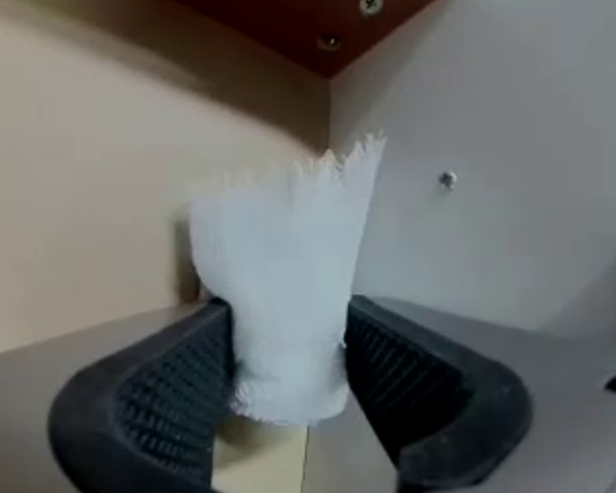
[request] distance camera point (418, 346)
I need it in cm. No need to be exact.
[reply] 8 cm
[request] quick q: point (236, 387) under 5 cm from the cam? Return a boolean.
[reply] false
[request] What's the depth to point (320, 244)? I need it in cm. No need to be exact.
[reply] 10 cm
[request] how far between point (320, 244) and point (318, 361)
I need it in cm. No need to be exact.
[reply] 4 cm
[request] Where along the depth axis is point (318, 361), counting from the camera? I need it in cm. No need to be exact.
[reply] 11 cm
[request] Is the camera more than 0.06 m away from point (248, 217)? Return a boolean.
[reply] true
